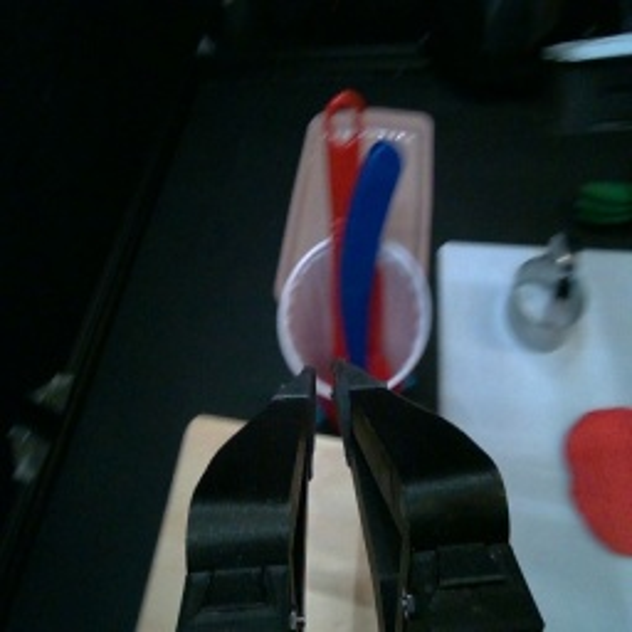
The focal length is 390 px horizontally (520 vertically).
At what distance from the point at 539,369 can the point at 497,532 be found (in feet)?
1.023

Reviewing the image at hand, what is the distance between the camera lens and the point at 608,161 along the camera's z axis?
414 millimetres

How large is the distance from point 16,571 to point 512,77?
662 millimetres

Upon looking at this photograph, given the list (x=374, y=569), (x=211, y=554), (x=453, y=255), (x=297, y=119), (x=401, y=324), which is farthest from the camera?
(x=297, y=119)

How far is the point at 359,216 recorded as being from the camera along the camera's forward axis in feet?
0.821

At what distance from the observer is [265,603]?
0.066m

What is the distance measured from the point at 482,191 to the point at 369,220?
23.1 centimetres

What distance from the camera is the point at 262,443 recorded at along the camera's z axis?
89mm

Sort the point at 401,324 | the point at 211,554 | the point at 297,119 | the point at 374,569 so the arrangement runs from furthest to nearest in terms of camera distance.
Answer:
the point at 297,119, the point at 401,324, the point at 374,569, the point at 211,554

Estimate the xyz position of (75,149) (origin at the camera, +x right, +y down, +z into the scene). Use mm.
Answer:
(-252, -131, 399)

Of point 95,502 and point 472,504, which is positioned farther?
point 95,502

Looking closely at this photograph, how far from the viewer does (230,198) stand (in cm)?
47.7

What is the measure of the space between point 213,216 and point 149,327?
0.412 feet

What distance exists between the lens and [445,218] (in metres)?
0.415

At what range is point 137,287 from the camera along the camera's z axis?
449mm

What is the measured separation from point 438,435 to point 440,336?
294mm

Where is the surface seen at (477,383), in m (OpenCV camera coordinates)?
(0.143, 0.045, 0.341)

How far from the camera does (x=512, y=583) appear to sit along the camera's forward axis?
0.067m

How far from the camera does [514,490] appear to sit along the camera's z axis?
0.999ft

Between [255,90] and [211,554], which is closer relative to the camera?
[211,554]

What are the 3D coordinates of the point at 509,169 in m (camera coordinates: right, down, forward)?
(0.216, -0.123, 0.426)

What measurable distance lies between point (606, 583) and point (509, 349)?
0.146m

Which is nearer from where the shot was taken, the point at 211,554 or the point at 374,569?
the point at 211,554
